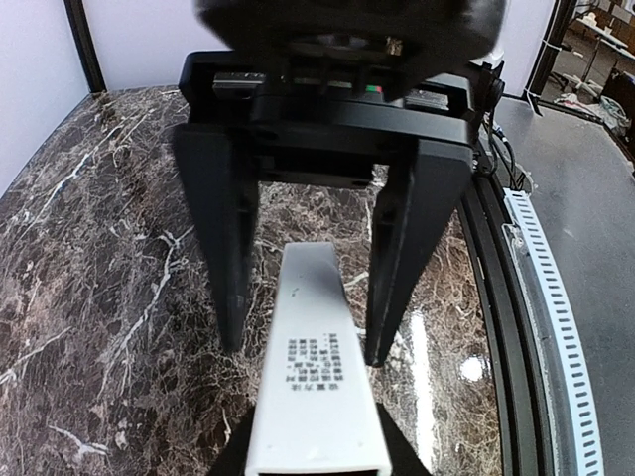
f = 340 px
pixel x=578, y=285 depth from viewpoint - 32.9 cm
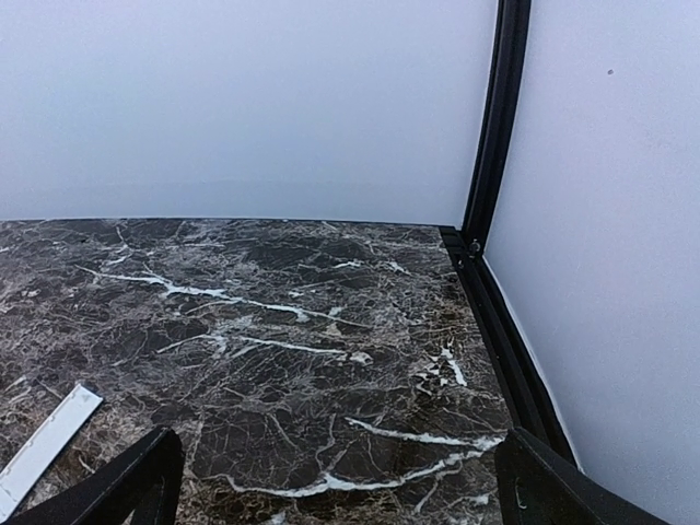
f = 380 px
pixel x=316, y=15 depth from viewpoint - 35.5 cm
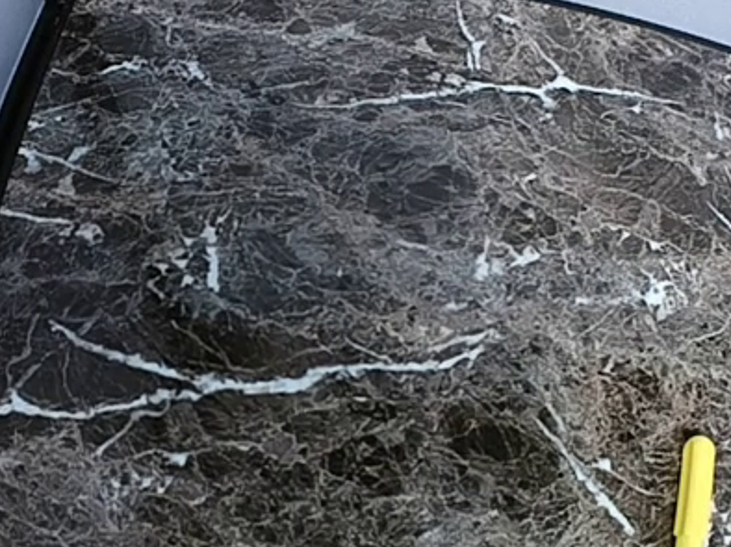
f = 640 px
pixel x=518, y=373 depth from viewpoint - 33.2 cm
